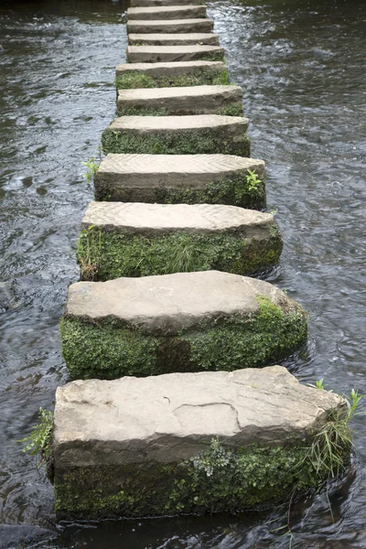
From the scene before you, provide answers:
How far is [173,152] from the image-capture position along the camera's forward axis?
22.0 feet

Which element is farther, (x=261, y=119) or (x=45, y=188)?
(x=261, y=119)

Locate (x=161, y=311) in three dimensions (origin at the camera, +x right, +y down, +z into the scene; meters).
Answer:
(-0.13, 0.23, 4.25)

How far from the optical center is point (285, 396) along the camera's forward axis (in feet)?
12.0

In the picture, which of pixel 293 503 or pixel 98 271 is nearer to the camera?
pixel 293 503

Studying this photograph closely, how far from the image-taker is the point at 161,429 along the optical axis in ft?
11.1

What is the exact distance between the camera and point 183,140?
264 inches

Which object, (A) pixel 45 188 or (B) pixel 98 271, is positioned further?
(A) pixel 45 188

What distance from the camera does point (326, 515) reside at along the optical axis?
345 cm

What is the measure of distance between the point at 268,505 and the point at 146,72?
6.13m

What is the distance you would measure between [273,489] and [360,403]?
101 centimetres

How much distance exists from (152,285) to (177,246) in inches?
25.0

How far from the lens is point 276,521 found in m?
3.43

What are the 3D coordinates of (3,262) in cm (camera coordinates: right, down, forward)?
(-152, -10, 589)

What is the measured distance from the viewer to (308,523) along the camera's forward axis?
11.2 ft

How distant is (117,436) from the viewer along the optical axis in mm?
3348

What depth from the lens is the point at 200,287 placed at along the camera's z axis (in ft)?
14.9

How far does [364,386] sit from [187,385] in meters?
1.24

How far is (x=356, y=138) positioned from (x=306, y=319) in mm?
4162

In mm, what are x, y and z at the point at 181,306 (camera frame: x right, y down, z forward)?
(-8, 194, 4297)

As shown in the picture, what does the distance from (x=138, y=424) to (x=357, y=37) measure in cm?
1087

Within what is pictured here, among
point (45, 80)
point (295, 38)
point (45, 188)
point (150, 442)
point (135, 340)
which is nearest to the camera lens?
point (150, 442)

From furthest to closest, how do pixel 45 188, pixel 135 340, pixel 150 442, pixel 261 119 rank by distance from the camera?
pixel 261 119
pixel 45 188
pixel 135 340
pixel 150 442
